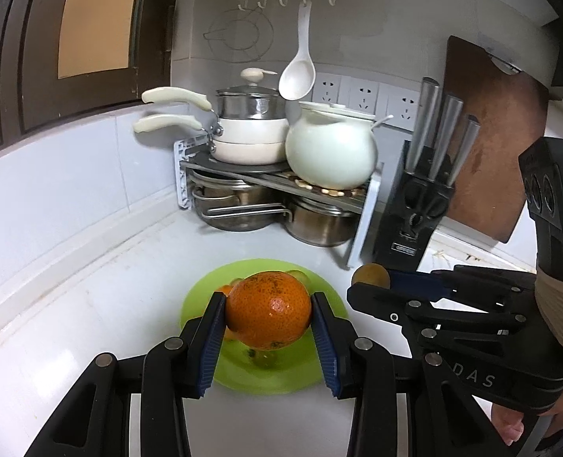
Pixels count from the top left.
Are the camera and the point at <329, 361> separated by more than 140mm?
no

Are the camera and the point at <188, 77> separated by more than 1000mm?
no

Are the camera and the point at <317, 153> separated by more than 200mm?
yes

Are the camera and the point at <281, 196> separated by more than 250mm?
yes

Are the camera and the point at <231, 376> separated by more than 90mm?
yes

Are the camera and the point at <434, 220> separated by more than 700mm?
no

